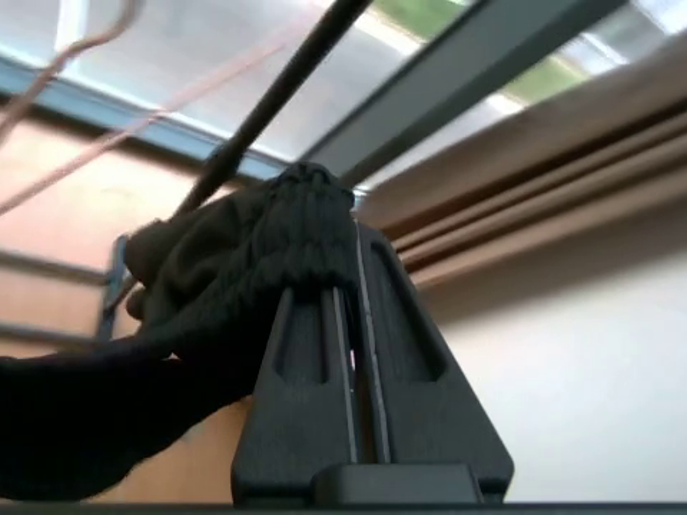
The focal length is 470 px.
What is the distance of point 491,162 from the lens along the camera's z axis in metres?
1.12

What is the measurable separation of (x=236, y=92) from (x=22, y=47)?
21.30 inches

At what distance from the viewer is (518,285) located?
50.82 inches

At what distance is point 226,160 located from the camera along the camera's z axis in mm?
458

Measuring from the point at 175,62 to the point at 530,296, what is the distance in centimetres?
110.7

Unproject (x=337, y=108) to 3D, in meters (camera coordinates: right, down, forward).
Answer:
(-0.020, -0.424, 1.317)

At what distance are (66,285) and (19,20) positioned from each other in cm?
63.6

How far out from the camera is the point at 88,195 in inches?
45.55

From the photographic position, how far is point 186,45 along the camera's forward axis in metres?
1.11

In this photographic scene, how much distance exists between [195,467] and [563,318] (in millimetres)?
986

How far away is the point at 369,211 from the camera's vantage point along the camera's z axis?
144.0cm

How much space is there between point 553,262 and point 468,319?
1.005ft

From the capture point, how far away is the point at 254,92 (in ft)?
4.12

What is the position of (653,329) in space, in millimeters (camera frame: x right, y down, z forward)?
(639, 150, 1005)

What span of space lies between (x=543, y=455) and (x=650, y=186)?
654 millimetres

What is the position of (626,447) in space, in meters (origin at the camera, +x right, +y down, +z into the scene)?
(0.582, 0.393, 0.997)

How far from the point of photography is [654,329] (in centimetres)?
100.2

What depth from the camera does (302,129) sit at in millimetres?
1409
